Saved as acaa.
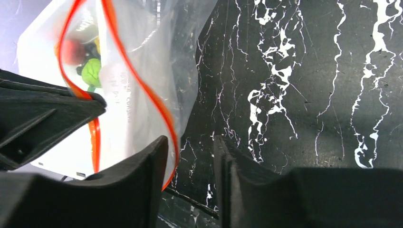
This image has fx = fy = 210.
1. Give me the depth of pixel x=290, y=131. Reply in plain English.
The range from the camera to pixel x=290, y=131 is 27.6 centimetres.
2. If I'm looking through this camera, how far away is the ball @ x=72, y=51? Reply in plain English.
The camera's distance to the ball @ x=72, y=51 comes out to 49.9 centimetres.
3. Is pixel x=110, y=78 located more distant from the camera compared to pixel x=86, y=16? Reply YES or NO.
NO
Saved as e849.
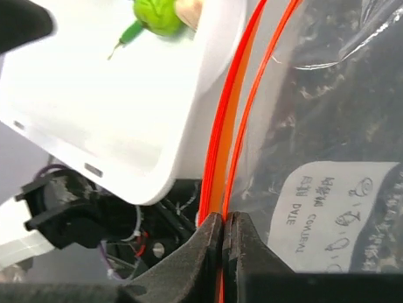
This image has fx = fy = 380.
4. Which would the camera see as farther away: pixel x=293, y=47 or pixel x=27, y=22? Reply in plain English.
Of pixel x=293, y=47 and pixel x=27, y=22, the one farther from the camera is pixel x=293, y=47.
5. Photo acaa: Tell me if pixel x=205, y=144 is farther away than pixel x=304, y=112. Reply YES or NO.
YES
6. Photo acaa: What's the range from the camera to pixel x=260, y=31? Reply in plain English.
Pixel x=260, y=31 lies at roughly 29.2 centimetres from the camera.
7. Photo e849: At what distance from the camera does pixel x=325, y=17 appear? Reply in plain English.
From where the picture was taken, pixel x=325, y=17 is about 38.2 centimetres away.
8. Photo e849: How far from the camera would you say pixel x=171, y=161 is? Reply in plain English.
The camera's distance to pixel x=171, y=161 comes out to 29.2 centimetres.
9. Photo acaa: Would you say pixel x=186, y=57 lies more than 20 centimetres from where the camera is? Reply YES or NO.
YES
